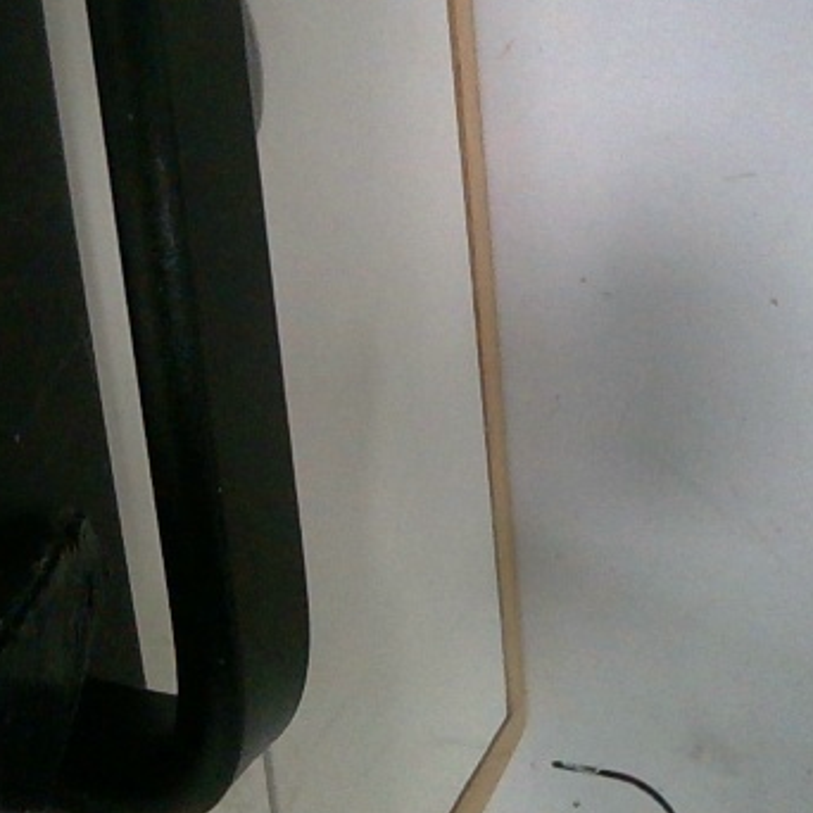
### For the TCP to reach the black bar handle at pixel <191, 212>, what translation is needed in the TCP frame (cm)? Round it.
left 2 cm, up 4 cm and back 0 cm

